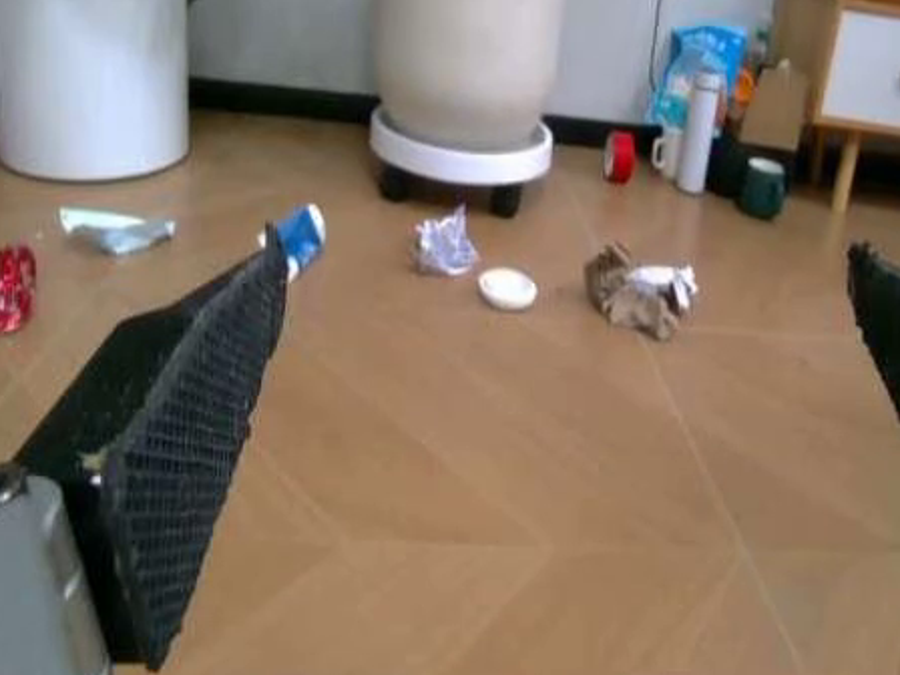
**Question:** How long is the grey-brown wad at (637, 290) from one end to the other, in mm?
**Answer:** Around 178 mm

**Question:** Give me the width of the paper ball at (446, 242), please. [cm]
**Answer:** Around 9.4 cm

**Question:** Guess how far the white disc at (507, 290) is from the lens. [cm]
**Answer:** Around 104.1 cm

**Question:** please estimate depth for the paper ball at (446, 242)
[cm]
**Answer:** Around 108.2 cm

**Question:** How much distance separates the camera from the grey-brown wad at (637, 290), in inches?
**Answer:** Around 40.4 in

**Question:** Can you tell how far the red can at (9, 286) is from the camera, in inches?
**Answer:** Around 32.7 in

